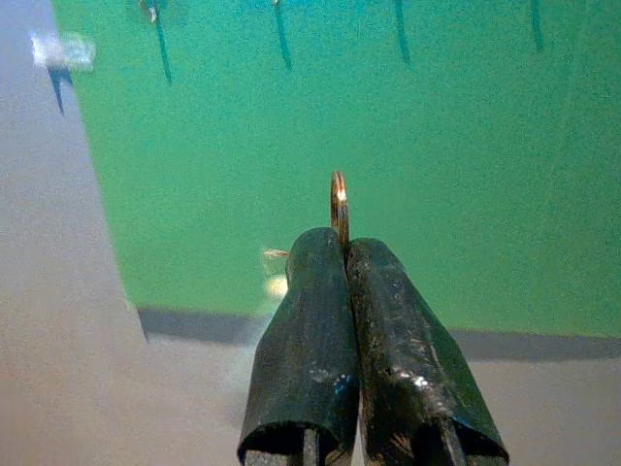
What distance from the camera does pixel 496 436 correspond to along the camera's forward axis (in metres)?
0.057

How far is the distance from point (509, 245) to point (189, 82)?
323 mm

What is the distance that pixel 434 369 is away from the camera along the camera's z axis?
5.8 centimetres

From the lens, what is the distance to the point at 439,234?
35.9 centimetres

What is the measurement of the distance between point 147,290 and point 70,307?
4.95 inches

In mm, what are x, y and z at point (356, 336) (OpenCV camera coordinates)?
(8, 18, 67)

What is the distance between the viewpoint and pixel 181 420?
52.3 cm

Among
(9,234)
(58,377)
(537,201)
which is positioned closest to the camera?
(537,201)

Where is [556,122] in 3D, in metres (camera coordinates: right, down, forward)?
(0.198, -0.087, 0.310)

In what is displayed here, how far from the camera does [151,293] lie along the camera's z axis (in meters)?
0.436

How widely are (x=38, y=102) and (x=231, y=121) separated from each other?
7.69 inches

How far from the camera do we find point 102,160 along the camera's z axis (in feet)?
1.265

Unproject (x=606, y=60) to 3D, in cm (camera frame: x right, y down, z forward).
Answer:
(22.1, -12.7, 28.8)

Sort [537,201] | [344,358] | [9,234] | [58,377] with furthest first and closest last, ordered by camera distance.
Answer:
1. [58,377]
2. [9,234]
3. [537,201]
4. [344,358]

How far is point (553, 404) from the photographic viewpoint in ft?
1.393

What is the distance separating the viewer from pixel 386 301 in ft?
0.222

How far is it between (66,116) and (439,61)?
34.6 cm

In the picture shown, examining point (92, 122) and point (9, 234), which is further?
point (9, 234)

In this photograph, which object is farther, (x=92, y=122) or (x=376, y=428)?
(x=92, y=122)

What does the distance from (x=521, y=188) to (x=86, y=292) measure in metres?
0.480

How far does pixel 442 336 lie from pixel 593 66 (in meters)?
0.329

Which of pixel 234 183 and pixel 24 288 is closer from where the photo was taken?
pixel 234 183

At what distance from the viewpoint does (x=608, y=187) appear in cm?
32.3
